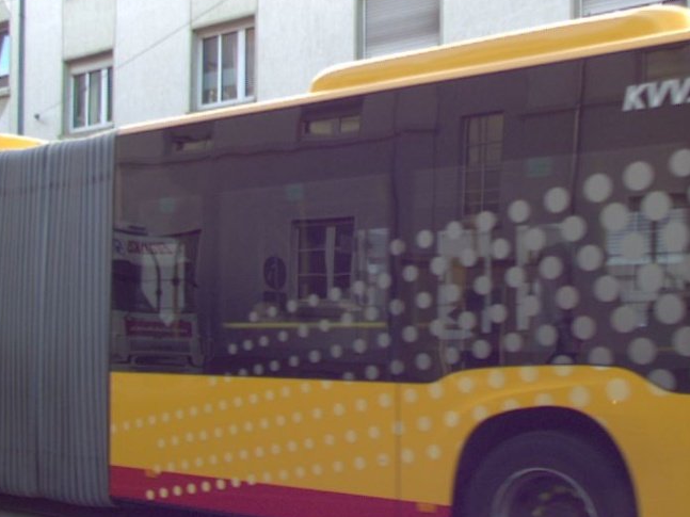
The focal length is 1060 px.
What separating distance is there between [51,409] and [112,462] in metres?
0.78

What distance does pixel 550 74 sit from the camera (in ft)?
17.9

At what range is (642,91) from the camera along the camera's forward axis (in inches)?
198

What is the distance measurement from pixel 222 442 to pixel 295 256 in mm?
3156

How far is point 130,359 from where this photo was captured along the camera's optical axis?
286 inches

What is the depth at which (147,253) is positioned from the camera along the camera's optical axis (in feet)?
23.6

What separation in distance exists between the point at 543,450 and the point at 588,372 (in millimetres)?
444

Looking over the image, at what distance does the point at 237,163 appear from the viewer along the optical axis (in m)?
6.53

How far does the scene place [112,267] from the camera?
7.41 metres

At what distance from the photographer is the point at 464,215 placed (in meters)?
8.40

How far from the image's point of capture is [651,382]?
4.93m

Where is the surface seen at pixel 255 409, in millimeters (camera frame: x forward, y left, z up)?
(6466, 545, -900)

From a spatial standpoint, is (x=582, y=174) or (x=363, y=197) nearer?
(x=582, y=174)

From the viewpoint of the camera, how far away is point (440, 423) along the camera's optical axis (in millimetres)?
5620

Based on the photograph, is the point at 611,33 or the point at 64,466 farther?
the point at 64,466

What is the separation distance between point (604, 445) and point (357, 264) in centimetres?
434

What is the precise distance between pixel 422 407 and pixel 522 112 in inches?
63.5

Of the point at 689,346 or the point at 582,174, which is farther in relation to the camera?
the point at 582,174

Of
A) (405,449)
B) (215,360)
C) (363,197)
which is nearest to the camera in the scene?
(405,449)

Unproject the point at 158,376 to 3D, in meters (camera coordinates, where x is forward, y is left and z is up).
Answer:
(7.07, 1.24, -0.77)

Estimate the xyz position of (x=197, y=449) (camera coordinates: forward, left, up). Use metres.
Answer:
(6.71, 0.93, -1.18)

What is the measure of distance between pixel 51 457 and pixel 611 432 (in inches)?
172

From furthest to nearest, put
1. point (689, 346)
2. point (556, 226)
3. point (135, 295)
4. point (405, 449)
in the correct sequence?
point (135, 295) > point (405, 449) > point (556, 226) > point (689, 346)
